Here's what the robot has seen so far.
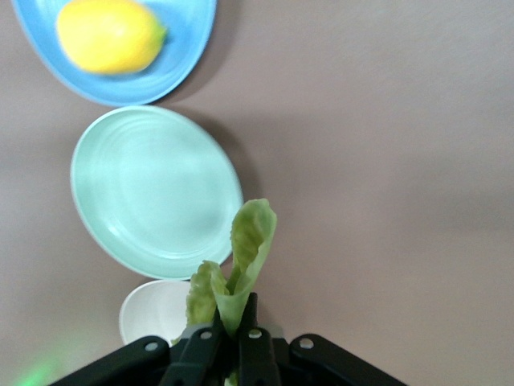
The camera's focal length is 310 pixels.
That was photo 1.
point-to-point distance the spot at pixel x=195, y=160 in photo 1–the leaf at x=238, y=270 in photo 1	179 mm
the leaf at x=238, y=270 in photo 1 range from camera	154 mm
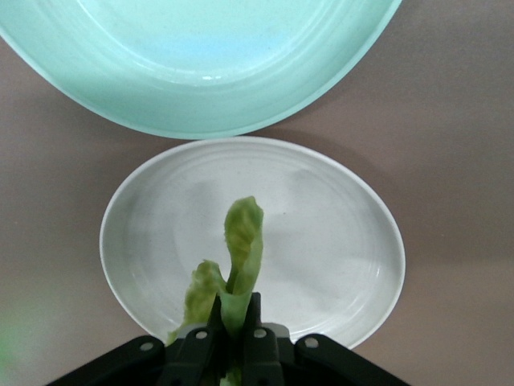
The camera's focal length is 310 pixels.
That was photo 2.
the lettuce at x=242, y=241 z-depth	160 mm
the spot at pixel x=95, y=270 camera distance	247 mm
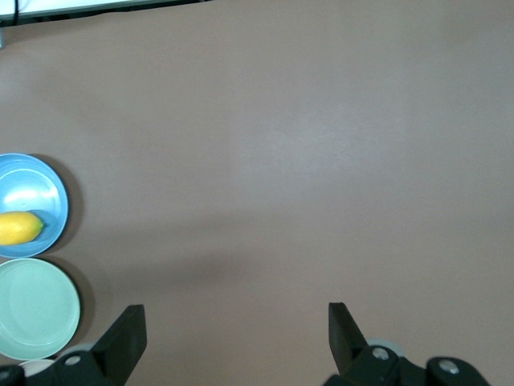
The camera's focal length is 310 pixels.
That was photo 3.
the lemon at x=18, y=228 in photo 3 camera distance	547 mm
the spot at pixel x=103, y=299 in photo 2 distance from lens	262 mm
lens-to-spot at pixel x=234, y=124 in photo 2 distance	151 mm
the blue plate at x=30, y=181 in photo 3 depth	595 mm
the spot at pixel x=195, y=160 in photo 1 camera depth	310 mm
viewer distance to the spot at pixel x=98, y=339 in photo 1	475 mm
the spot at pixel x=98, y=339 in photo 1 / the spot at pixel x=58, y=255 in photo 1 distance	149 mm
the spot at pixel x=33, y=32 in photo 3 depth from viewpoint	586 mm
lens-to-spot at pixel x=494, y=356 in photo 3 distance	609 mm
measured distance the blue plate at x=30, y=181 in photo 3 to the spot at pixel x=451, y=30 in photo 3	844 mm
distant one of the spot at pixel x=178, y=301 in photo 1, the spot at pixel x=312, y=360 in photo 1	The spot at pixel x=178, y=301 in photo 1
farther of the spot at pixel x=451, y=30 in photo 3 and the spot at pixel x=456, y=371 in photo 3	The spot at pixel x=451, y=30 in photo 3
